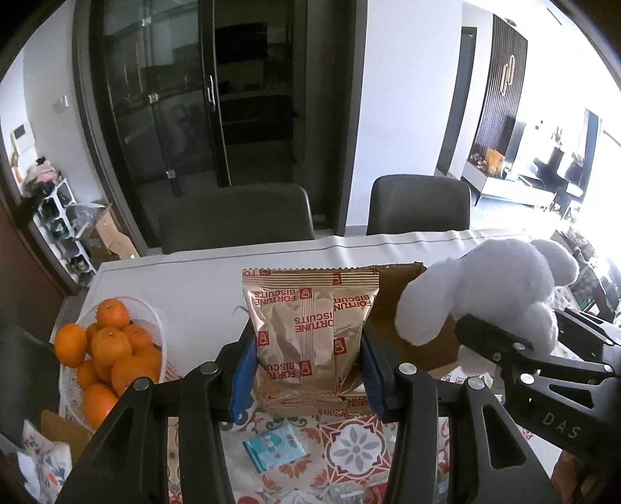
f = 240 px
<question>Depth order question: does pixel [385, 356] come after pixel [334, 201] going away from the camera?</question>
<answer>no</answer>
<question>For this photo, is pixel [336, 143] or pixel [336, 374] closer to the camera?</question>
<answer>pixel [336, 374]</answer>
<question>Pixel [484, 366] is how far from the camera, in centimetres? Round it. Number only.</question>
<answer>11</answer>
